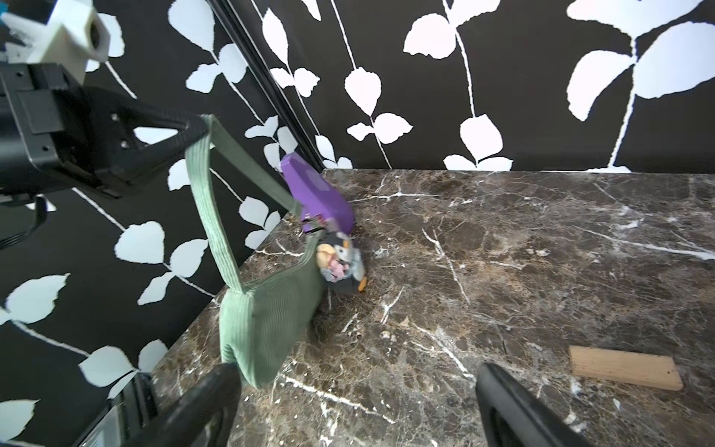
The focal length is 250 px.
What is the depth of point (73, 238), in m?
0.502
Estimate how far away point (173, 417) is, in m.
0.066
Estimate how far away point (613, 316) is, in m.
0.283
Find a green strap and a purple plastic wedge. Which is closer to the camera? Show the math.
Green strap: pixel (197, 148), depth ≈ 21.8 cm
Purple plastic wedge: pixel (321, 200), depth ≈ 53.2 cm
Depths: 21.8 < 53.2
Closer to the camera: green strap
